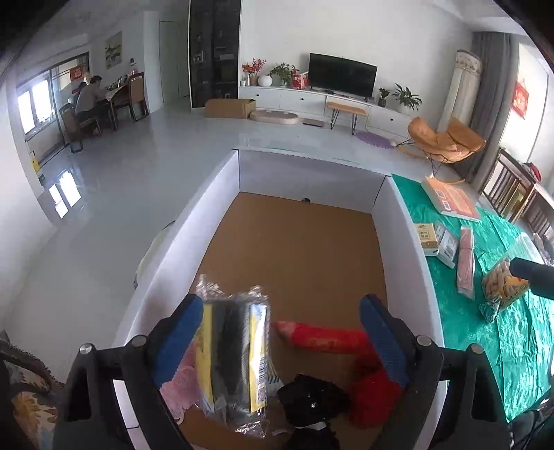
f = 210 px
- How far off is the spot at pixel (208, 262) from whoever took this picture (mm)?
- 317 mm.
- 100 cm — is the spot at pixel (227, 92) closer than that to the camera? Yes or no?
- No.
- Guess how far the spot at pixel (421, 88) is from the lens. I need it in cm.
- 184.5 cm.
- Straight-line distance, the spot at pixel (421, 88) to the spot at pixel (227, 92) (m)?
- 2.745 m.
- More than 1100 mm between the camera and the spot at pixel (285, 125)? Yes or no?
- Yes.
